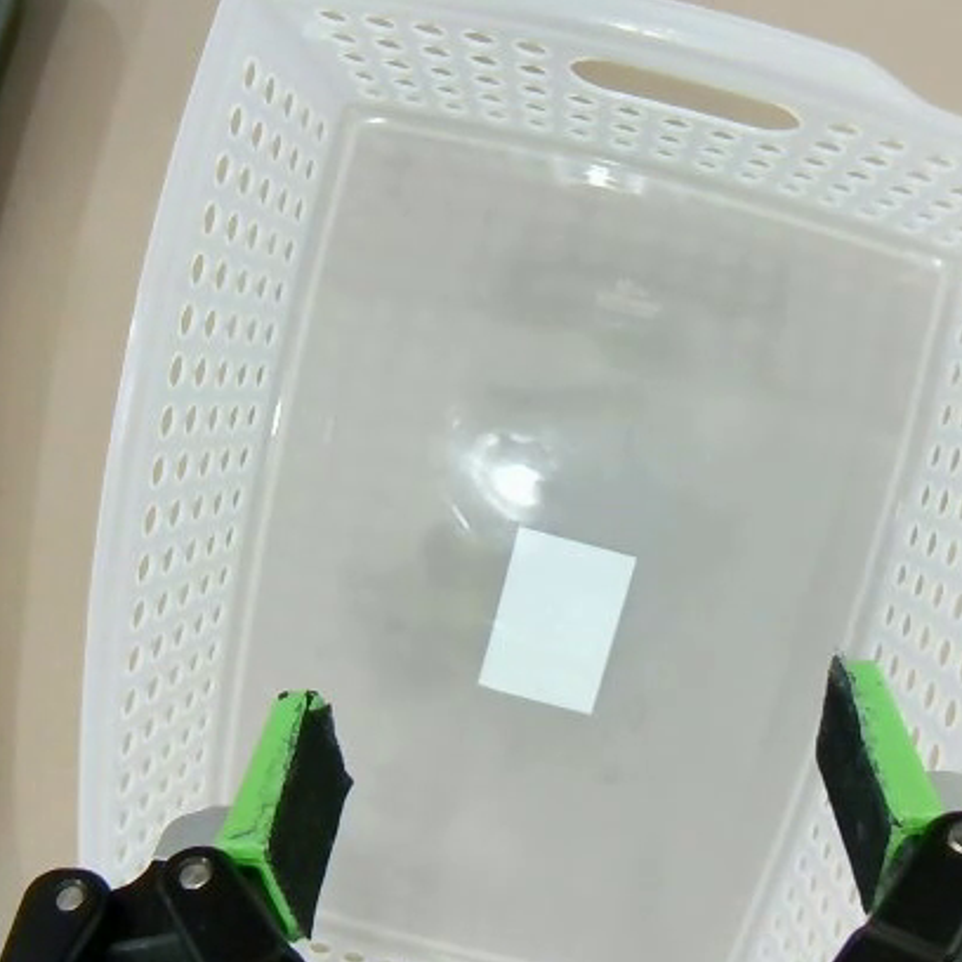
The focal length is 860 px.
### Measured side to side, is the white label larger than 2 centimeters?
yes

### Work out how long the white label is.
5.1 centimeters

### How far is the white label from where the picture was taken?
25.5 centimeters

